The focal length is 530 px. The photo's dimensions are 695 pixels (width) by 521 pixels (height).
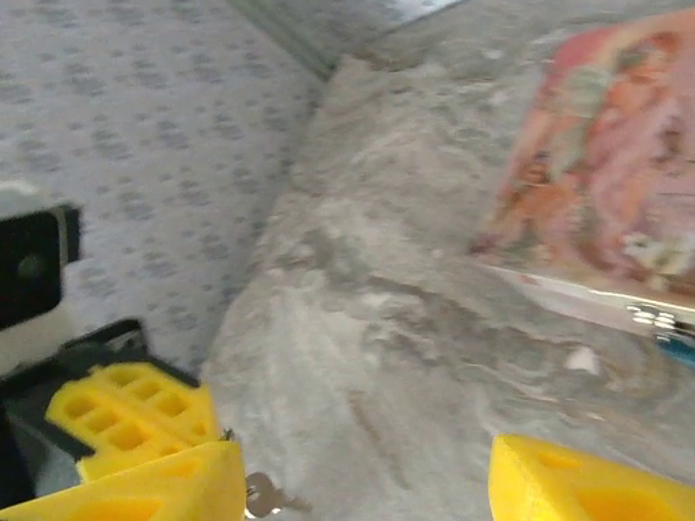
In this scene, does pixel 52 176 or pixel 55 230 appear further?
pixel 52 176

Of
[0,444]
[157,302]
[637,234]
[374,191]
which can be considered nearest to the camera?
[0,444]

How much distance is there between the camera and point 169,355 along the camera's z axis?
30.81 inches

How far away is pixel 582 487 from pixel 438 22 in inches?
27.56

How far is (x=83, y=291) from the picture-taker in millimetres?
709

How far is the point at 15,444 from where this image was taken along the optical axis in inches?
7.28

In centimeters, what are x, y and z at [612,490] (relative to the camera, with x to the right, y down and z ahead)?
(3.5, 3.0, 6.8)

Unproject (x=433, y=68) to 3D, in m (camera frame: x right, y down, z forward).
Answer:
(0.104, -0.232, 0.639)

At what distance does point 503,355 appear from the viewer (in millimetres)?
394

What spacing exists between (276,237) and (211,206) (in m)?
0.135

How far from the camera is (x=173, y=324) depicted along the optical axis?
0.782 m

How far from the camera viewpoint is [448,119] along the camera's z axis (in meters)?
0.572

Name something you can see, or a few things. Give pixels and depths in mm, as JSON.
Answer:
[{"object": "pink box", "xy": [658, 167], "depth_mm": 273}, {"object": "padlock", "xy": [683, 344], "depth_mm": 272}]

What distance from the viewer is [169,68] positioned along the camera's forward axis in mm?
764

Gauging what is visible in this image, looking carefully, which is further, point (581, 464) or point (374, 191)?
point (374, 191)

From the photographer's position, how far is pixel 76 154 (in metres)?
0.699

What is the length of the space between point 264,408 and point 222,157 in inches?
16.02

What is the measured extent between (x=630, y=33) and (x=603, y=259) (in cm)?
15.7
